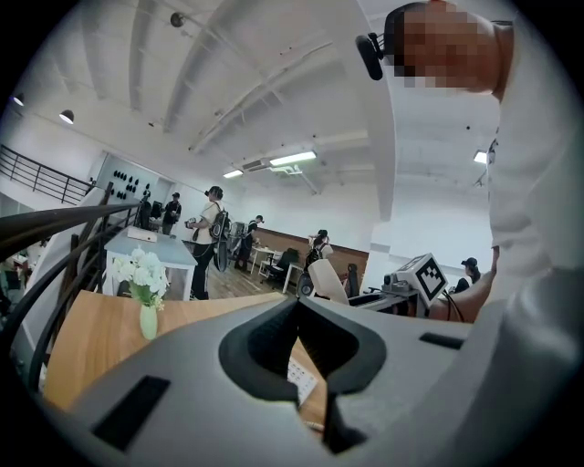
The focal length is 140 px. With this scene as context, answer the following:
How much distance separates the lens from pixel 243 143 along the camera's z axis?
3351mm

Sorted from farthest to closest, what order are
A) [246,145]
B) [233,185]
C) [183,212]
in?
1. [233,185]
2. [183,212]
3. [246,145]

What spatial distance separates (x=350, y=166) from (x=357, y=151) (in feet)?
1.55

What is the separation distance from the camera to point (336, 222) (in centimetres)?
345.4

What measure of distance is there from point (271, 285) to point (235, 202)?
407.9 cm

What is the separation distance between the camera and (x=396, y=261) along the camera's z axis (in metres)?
2.42

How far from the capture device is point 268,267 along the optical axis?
354.5cm

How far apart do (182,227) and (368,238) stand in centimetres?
622.7

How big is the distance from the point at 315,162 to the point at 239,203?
3.94 m

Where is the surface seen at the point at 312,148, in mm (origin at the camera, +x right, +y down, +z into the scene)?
(412, -1838, 2751)

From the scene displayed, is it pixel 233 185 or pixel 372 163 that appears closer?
pixel 372 163

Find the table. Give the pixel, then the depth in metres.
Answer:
(175, 251), 1.184 metres

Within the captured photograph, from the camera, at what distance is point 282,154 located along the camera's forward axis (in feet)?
10.82

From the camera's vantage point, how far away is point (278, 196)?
4.69 m

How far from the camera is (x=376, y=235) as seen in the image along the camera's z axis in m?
2.61

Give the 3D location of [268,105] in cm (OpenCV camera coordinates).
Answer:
(-47.4, -238.6, 203.7)

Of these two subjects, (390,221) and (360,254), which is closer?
(390,221)

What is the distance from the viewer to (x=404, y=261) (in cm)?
234.0
